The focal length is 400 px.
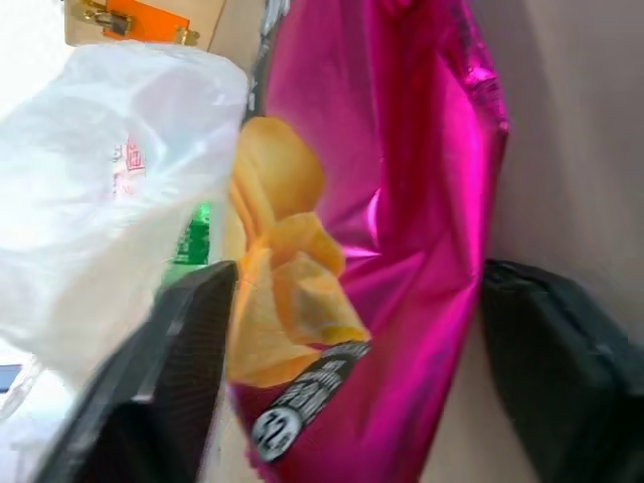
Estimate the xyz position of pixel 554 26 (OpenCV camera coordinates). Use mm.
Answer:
(54, -49, 89)

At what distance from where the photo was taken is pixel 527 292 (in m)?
0.073

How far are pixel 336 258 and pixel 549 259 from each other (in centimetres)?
4.7

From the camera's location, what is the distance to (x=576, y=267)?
81mm

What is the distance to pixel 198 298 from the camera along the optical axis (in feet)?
0.260

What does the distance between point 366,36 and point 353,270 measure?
0.185 ft

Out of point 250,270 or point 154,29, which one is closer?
point 250,270

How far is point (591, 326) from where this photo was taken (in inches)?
2.54

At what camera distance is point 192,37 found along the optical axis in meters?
0.410

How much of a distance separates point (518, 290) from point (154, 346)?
6.7 cm

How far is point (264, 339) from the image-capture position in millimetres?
95

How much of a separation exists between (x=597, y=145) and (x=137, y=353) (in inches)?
3.74

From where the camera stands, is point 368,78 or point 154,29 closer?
point 368,78

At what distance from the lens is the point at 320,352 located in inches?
3.41

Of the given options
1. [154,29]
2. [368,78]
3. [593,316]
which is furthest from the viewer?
[154,29]

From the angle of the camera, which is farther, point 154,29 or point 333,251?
point 154,29

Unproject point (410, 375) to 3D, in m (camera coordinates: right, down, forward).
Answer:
(0.018, 0.027, 0.078)

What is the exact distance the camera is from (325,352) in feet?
0.281

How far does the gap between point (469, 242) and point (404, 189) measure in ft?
0.063

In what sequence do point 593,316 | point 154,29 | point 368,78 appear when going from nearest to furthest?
point 593,316, point 368,78, point 154,29

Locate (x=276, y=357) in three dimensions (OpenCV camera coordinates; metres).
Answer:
(-0.009, 0.027, 0.090)

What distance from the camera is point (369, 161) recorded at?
9.3 cm

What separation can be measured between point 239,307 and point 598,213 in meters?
0.082
